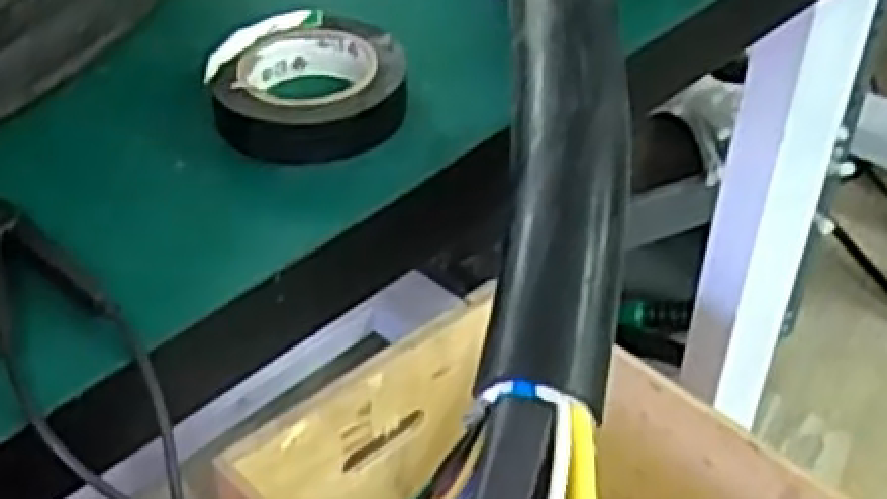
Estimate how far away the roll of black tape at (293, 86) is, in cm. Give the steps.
Opposite edges: (203, 83), (406, 83)
Real size ≈ 7.6 cm
Size in pixels = 406 - 203 = 203 px
Focal length ≈ 1180 px
Depth = focal length × real size / size in pixels = 1180 × 7.6 / 203 = 44.2 cm
